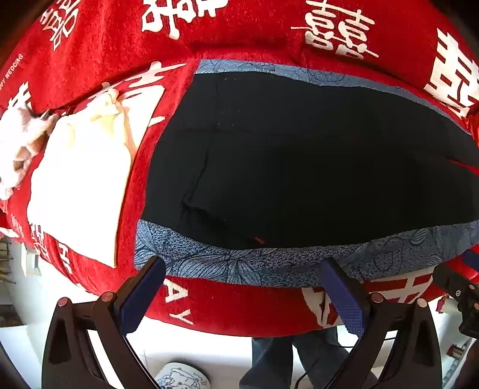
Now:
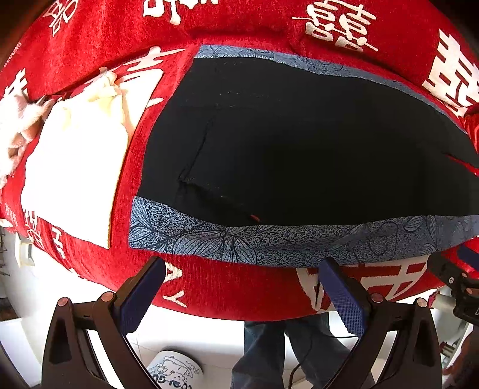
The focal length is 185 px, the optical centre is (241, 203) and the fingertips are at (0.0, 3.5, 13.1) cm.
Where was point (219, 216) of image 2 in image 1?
[223, 239]
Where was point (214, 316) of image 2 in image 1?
[220, 332]
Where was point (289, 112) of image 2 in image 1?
[291, 129]
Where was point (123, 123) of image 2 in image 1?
[126, 143]
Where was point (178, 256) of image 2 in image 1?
[184, 279]
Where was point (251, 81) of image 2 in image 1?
[252, 97]
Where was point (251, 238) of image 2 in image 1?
[254, 262]
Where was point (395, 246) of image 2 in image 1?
[401, 260]
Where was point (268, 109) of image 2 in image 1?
[270, 127]
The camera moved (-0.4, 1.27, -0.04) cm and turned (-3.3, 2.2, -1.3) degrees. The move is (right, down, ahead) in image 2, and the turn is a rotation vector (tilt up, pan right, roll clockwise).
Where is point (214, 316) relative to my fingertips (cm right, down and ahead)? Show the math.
Same point in image 1: (220, 332)
Lens distortion: too large to triangulate
Estimated depth ~ 23.1 cm
Right of the camera ~ -4.0 cm
Down from the camera ~ 16.5 cm
Offset = (right, down, depth) - fingertips = (-4.0, 16.5, 23.1) - (0.0, 3.5, 13.1) = (-4.0, 13.0, 10.0) cm
Between the fingers? no
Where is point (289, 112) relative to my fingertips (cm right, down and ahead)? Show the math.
Same point in image 1: (291, 129)
Lens distortion: too large to triangulate
Estimated depth ~ 22.2 cm
Right of the camera ~ 6.6 cm
Down from the camera ~ -12.2 cm
Offset = (right, down, depth) - fingertips = (6.6, -12.2, 22.2) - (0.0, 3.5, 13.1) = (6.6, -15.7, 9.1) cm
Between the fingers? no
